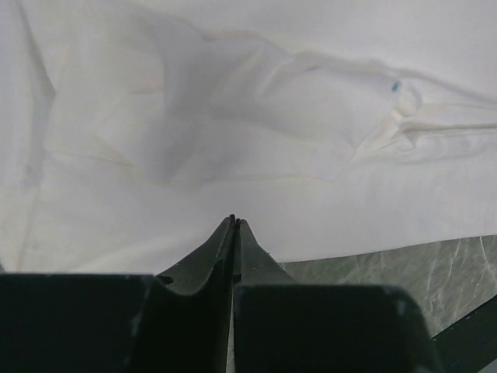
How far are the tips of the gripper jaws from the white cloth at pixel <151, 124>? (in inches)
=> About 3.6 in from the white cloth at pixel <151, 124>.
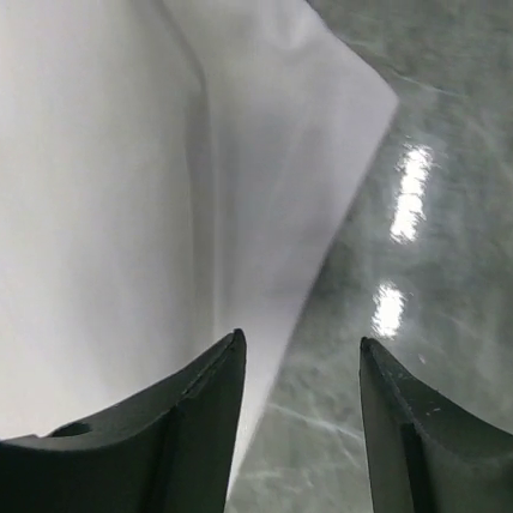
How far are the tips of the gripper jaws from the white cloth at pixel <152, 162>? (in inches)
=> About 3.1 in from the white cloth at pixel <152, 162>.
